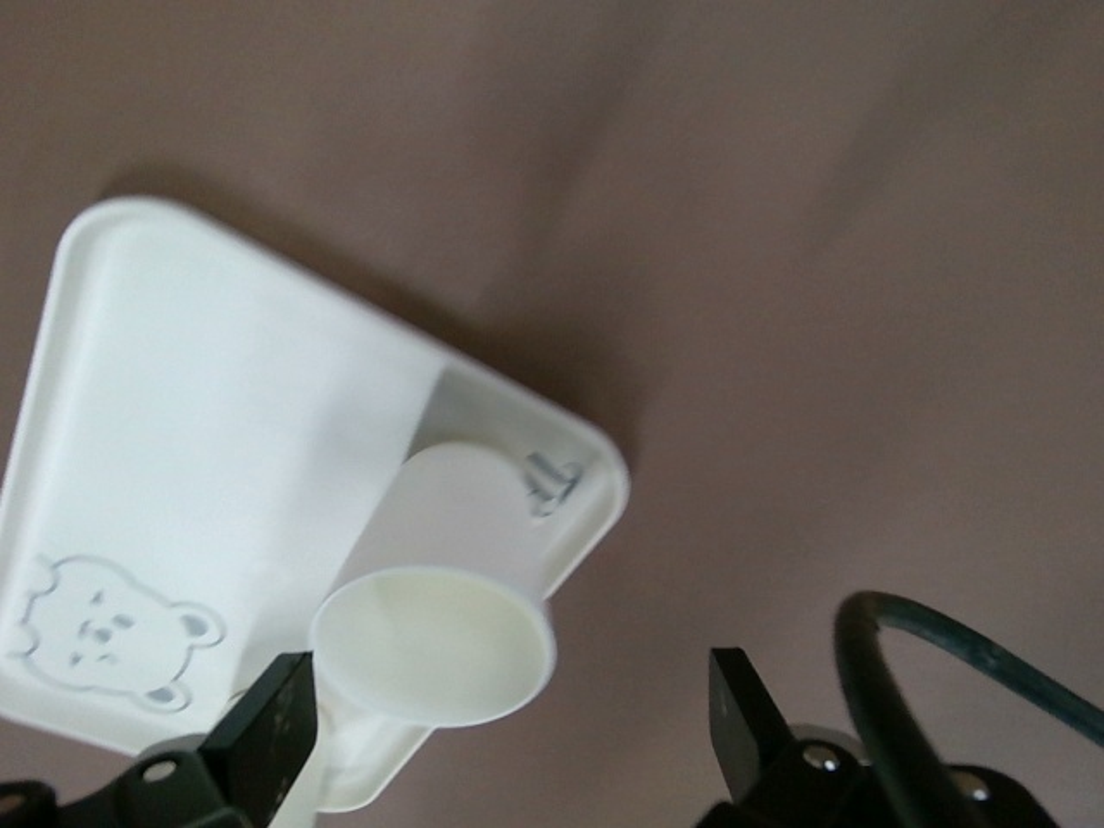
How wide does the hand have to open to take the white cup near 435,639? Measure in centimeters. Leave out the unit.
=> 6.6
Estimate the camera's range to the white cup near 435,639. Measure in centimeters. Leave out the unit.
=> 21.9
In the real world, how long is the white cup near 435,639? Measure in centimeters. Leave out the unit.
=> 9.3
Could you estimate how far the tray near 225,413 is from the camera? Measure in centimeters. Leave out the unit.
=> 26.1
